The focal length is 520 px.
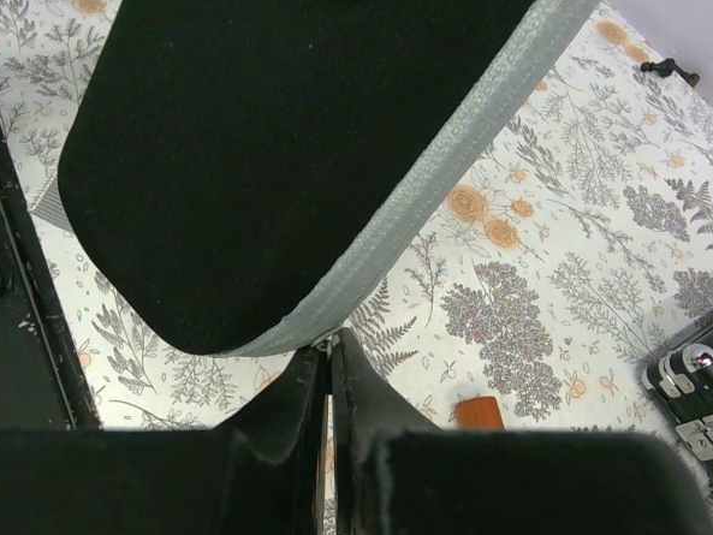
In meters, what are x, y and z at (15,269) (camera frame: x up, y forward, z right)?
(-0.002, 0.353, -0.241)

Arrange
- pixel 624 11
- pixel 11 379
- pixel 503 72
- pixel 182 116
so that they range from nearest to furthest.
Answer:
pixel 503 72
pixel 182 116
pixel 11 379
pixel 624 11

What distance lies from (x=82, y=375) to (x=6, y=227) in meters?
0.130

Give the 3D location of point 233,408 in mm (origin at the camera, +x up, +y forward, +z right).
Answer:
(-94, 345, -83)

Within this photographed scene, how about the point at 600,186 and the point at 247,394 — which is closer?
the point at 247,394

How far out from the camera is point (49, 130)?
1.349 feet

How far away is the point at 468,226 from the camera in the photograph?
458 millimetres

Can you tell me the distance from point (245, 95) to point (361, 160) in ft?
0.088

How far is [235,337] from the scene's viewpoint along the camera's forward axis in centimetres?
10.7

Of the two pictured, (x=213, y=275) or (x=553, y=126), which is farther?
(x=553, y=126)

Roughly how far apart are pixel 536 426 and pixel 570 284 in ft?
0.434

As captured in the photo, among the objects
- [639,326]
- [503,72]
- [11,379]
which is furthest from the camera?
[639,326]

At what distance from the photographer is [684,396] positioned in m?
0.384

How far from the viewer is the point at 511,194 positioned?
1.596 feet

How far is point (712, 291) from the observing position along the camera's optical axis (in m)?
0.485

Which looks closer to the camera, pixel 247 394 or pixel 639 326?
pixel 247 394

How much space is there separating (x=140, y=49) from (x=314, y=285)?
0.063 meters

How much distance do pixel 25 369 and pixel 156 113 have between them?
296 millimetres

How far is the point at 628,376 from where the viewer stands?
42.3cm

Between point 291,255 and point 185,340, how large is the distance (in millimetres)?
34

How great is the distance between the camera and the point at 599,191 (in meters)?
0.512

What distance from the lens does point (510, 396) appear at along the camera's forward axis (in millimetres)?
393

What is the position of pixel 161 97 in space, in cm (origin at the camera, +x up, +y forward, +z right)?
(3.5, 10.6, -4.0)
